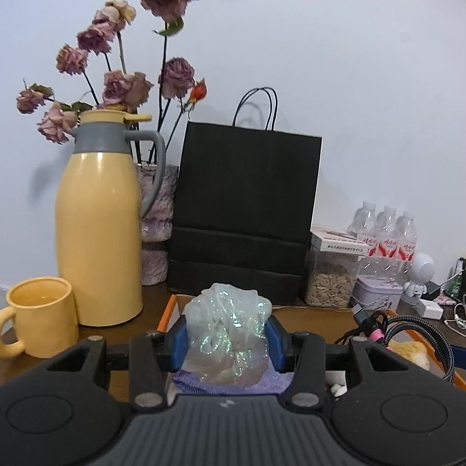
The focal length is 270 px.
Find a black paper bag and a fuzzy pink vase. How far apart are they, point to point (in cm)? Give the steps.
Black paper bag: at (243, 212), depth ≈ 47.5 cm
Fuzzy pink vase: at (157, 233), depth ≈ 48.4 cm
Offset in the image plane ≈ 16.4 cm
Depth offset = 48.4 - 47.5 = 0.9 cm
Straight-line distance = sqrt(offset in the image plane^2 + depth offset^2) = sqrt(16.4^2 + 0.9^2) = 16.4 cm
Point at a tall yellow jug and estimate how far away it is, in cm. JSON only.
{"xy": [100, 236], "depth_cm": 32.6}
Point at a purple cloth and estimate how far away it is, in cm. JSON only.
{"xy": [276, 383], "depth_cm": 23.0}
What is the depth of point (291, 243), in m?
0.480
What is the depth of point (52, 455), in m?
0.034
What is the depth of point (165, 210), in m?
0.486
